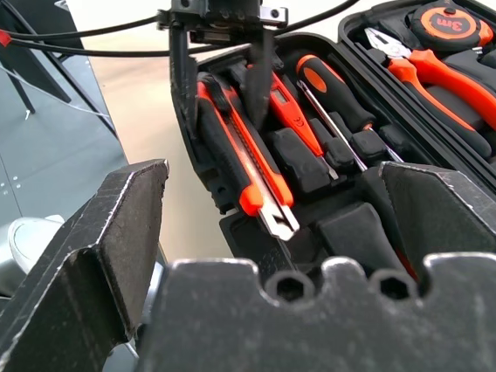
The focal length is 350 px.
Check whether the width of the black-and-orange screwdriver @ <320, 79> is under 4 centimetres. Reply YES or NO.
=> YES.
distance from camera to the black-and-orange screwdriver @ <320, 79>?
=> 26.1 centimetres.
